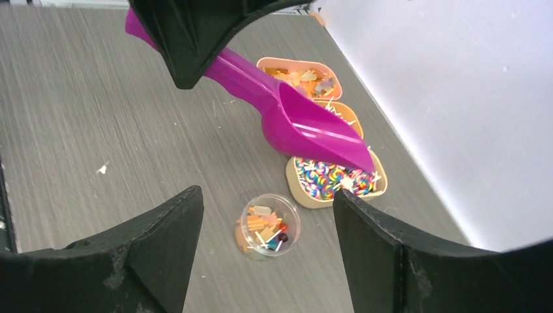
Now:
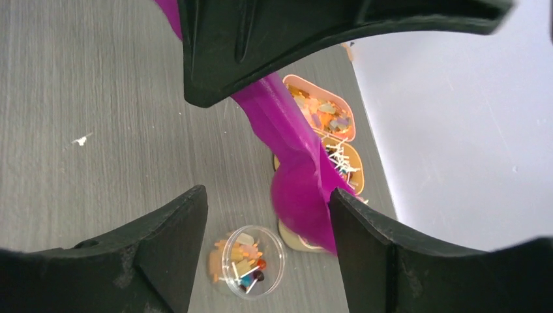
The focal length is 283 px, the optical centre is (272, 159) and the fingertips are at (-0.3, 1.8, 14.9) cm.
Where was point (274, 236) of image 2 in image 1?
[286, 200]
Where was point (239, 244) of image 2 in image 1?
[258, 216]
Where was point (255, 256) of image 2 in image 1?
[275, 222]
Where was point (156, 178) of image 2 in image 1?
[171, 182]
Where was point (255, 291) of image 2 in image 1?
[282, 249]
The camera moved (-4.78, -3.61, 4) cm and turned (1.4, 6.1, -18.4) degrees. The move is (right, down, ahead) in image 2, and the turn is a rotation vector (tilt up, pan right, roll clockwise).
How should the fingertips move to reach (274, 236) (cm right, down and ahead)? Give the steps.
In image 1: (286, 200)
Lens distortion: small
Corrected for the turn = (286, 200) rotated by (-1.4, -6.1, 18.4) degrees = (241, 205)
Parallax in x = 241 - 274 = -33 px
Pixels from centre = 241 - 272 = -31 px
Depth = (focal length * move right - pixels from centre * move ahead) / parallax = (283 * (-4.78) - (-31) * 4) / (-33) = (-1352.74 - (-124)) / (-33) = -1228.74 / (-33) = 37.2 cm
Right of the camera = (x - centre x) * depth / focal length = (274 - 272) * 37.2 / 283 = 0.3 cm
Down from the camera = (y - centre y) * depth / focal length = (236 - 159) * 37.2 / 283 = 10.1 cm
Offset = (right, down, depth) - fingertips = (0.3, 10.1, 37.2) - (-0.3, 1.8, 14.9) = (0.6, 8.3, 22.3) cm
Between the fingers? no
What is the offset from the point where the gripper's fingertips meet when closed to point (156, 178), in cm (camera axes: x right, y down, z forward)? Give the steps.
In image 1: (171, 182)
Lens distortion: small
Corrected for the turn = (171, 182) rotated by (-1.4, -6.1, 18.4) degrees = (133, 150)
Parallax in y = 150 - 178 = -28 px
Pixels from centre = 150 - 159 = -9 px
Depth = (focal length * move down - pixels from centre * move ahead) / parallax = (283 * (-3.61) - (-9) * 4) / (-28) = (-1021.63 - (-36)) / (-28) = -985.63 / (-28) = 35.2 cm
Right of the camera: about -14.6 cm
Down from the camera: about 2.3 cm
Offset = (right, down, depth) - fingertips = (-14.6, 2.3, 35.2) - (-0.3, 1.8, 14.9) = (-14.3, 0.5, 20.3) cm
Between the fingers? no
